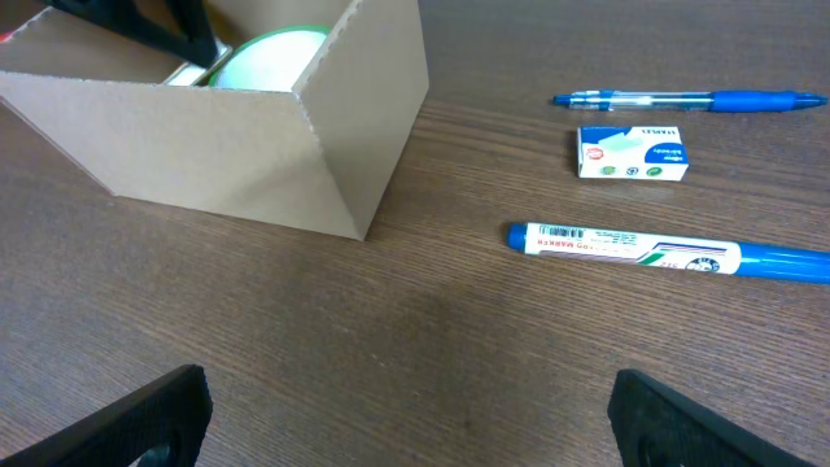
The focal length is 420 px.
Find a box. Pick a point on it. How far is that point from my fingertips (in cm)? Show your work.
Where the fingertips would meet: pixel (410, 386), depth ≈ 9.5 cm
Box: pixel (278, 157), depth ≈ 18.9 cm
Ahead = object depth - fingertip depth = 18.9 - 9.5 = 9.4 cm
Right of the fingertips ≈ -6.0 cm
Down from the fingertips ≈ -6.8 cm
Distance = sqrt(ahead^2 + right^2 + down^2) = sqrt(9.4^2 + (-6.0)^2 + (-6.8)^2) = 13.1 cm
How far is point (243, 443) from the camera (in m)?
0.188
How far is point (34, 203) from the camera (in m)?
0.302
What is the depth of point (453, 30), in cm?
33.9
